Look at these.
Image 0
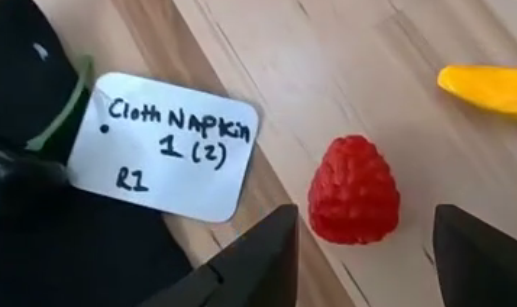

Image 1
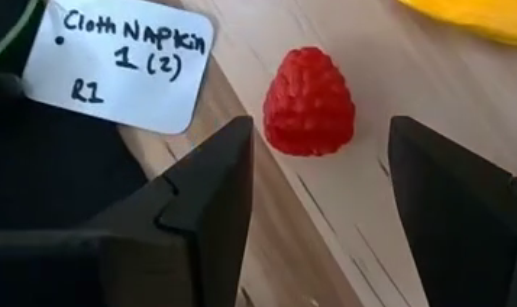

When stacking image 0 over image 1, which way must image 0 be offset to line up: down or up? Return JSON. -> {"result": "up"}
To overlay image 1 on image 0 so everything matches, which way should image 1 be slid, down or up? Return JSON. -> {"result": "down"}
